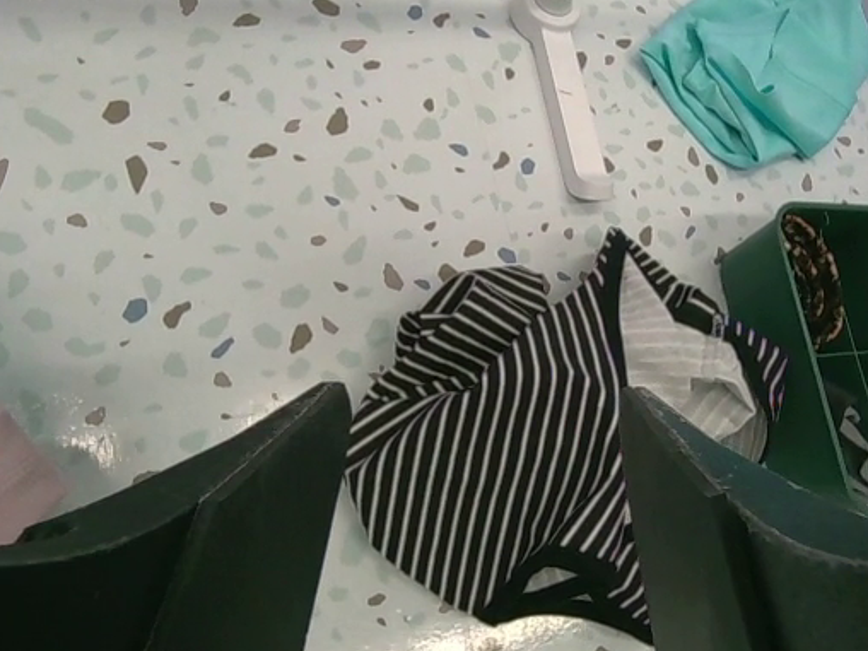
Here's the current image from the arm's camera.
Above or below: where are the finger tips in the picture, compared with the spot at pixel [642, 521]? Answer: The finger tips appear above the spot at pixel [642, 521] in the picture.
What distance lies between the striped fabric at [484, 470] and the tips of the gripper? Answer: 229 mm away.
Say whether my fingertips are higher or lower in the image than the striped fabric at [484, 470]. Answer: In the image, the fingertips appear higher than the striped fabric at [484, 470].
